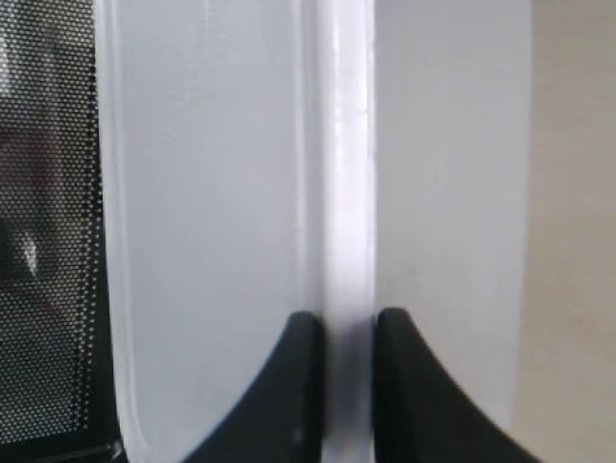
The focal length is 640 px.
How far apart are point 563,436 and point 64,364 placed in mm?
241

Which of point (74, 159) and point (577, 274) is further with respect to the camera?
point (74, 159)

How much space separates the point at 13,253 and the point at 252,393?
260mm

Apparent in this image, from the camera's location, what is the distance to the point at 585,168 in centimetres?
17.9

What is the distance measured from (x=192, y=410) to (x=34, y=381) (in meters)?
0.160

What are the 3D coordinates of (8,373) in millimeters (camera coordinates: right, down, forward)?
(-141, 67, 322)

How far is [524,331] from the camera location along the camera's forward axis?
7.74 inches

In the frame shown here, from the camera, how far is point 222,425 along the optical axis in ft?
0.270

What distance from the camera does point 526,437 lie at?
0.656 feet

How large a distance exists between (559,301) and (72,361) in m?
0.244

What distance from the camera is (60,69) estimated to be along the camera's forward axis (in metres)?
0.303

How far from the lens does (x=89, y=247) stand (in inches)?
12.90

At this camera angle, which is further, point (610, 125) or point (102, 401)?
point (102, 401)

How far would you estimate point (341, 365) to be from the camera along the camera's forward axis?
10.8 cm

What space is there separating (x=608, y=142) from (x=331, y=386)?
114mm

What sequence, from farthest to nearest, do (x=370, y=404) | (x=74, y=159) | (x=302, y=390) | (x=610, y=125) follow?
(x=74, y=159)
(x=610, y=125)
(x=370, y=404)
(x=302, y=390)

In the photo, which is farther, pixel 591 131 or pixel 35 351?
pixel 35 351

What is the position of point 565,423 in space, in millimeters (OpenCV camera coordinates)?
(75, 55, 188)

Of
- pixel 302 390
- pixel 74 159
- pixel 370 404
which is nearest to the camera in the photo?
pixel 302 390

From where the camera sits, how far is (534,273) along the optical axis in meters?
0.195

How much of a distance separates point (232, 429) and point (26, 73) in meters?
0.266

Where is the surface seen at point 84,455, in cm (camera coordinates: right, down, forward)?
(-11.1, 11.0, 33.7)

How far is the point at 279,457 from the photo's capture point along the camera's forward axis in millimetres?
74
